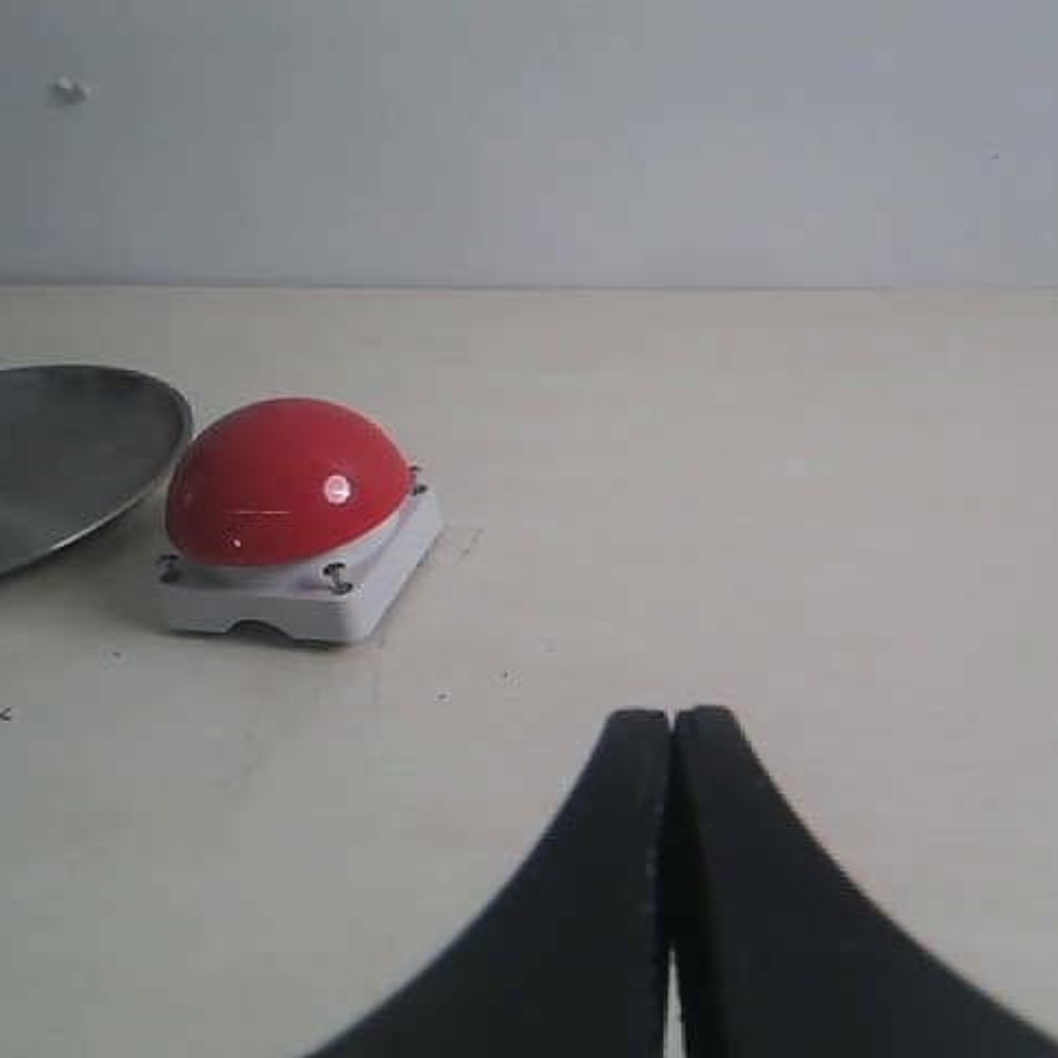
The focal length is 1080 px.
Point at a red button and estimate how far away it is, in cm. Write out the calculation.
Location: (289, 479)
Edges: (169, 492), (408, 468)
Size in pixels = √((408 - 169)² + (492 - 468)²) = 240 px
Real size ≈ 8.8 cm
Depth = focal length × real size / size in pixels = 1080 × 8.8 / 240 = 39.6 cm
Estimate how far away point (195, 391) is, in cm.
60.0
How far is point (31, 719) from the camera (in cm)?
38.7
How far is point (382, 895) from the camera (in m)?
0.32
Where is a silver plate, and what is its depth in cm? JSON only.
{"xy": [62, 446], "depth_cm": 54.8}
